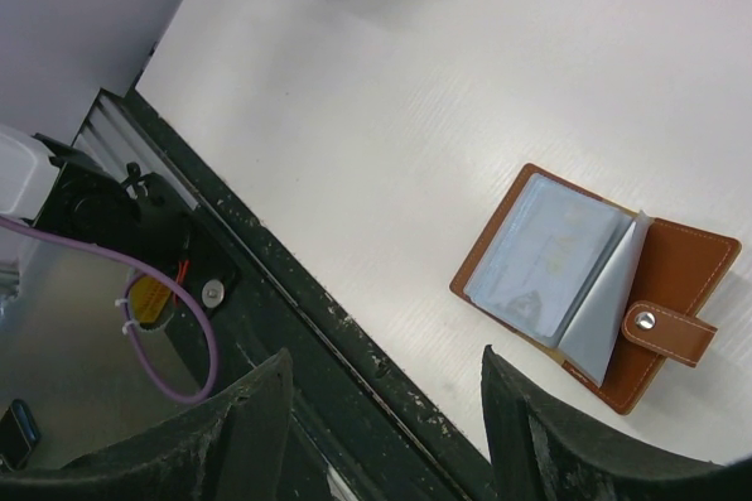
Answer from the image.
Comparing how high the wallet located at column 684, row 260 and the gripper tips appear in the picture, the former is higher.
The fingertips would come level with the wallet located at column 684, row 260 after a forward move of 0.096 m.
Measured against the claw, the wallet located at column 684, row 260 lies right.
